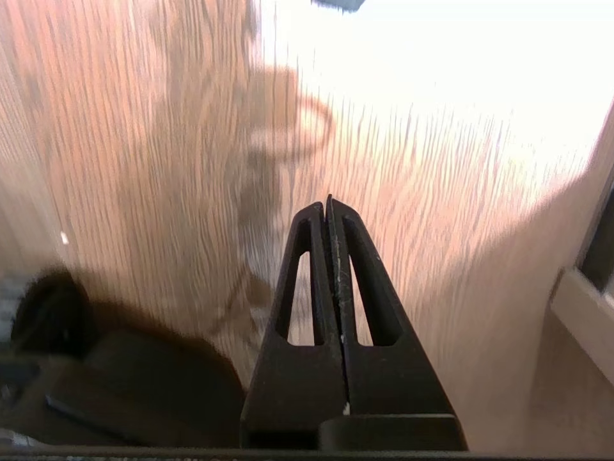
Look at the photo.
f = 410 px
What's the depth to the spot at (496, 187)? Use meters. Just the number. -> 0.455
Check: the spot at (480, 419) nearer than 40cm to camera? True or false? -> False
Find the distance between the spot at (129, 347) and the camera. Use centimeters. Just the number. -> 47.6
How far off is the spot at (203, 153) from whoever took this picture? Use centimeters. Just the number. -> 44.4
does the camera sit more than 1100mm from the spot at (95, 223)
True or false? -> False
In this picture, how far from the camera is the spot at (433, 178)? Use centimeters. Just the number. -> 45.5
